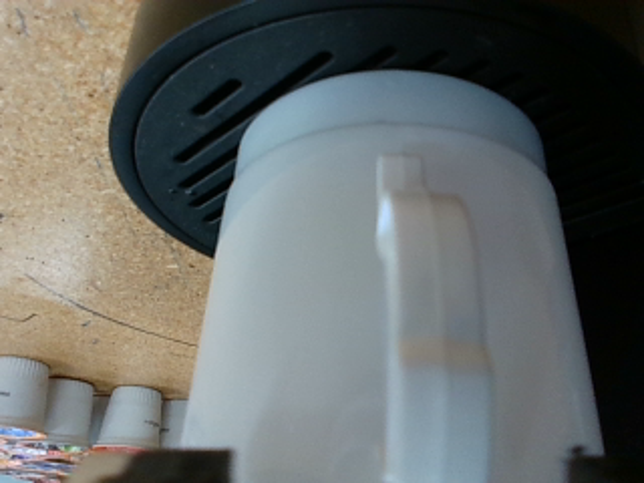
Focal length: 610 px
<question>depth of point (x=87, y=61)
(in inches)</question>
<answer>roughly 5.9 in</answer>
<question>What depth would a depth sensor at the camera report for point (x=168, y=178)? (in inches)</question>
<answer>roughly 5.5 in</answer>
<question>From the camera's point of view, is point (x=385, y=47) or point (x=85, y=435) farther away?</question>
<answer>point (x=85, y=435)</answer>
